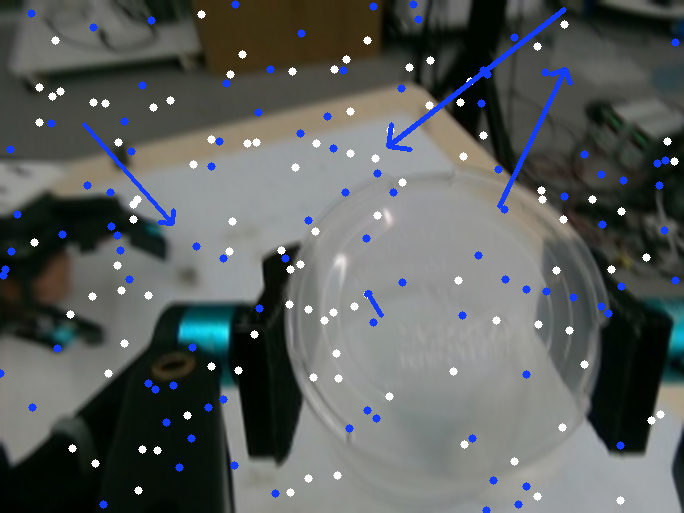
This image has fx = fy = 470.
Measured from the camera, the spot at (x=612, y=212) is 4.6 feet away.
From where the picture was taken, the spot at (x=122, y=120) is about 5.9 feet away.
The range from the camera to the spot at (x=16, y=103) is 6.1 feet.
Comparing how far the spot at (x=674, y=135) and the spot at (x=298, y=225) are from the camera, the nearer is the spot at (x=298, y=225).
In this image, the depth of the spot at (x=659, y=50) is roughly 7.2 feet.
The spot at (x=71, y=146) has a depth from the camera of 5.6 feet.
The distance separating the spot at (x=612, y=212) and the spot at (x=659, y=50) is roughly 4.6 feet.
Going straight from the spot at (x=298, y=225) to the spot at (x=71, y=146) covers 5.0 feet.
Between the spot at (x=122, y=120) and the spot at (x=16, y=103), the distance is 1.4 feet.
